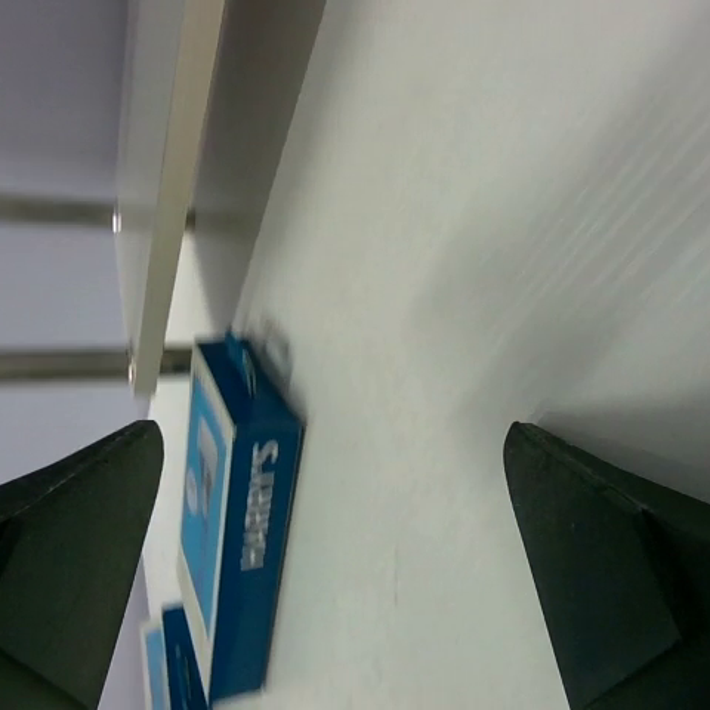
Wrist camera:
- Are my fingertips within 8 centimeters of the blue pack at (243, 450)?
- no
